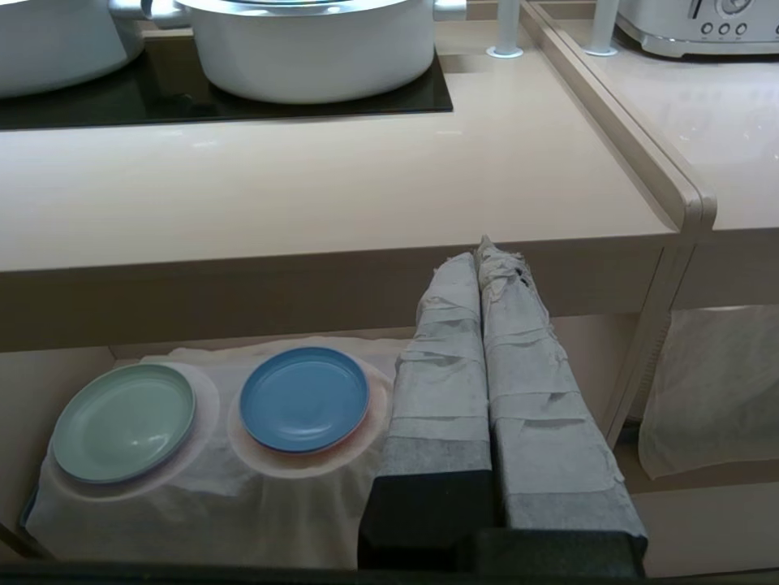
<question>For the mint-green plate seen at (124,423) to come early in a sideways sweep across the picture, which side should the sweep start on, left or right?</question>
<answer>Left</answer>
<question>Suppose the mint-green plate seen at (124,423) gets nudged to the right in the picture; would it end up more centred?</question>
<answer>Yes</answer>
